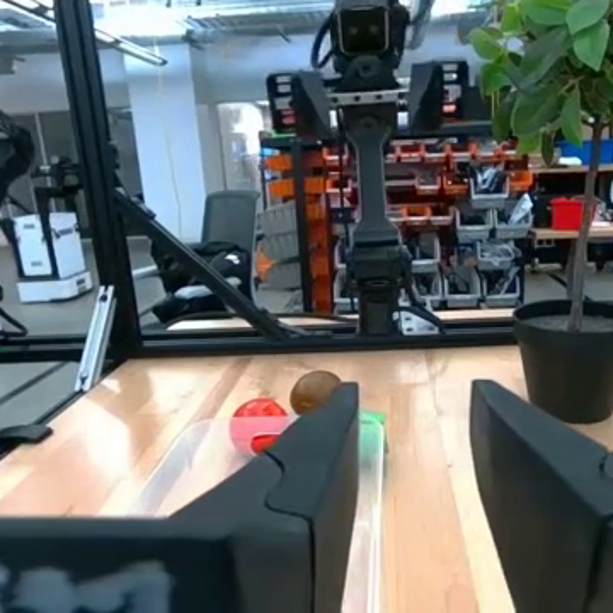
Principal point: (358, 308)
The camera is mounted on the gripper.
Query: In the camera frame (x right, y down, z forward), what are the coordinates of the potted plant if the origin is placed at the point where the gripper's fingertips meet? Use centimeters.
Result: 14.7, -17.8, 25.1
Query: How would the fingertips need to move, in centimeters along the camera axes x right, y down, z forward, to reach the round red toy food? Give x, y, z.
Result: -10.0, 8.4, 37.4
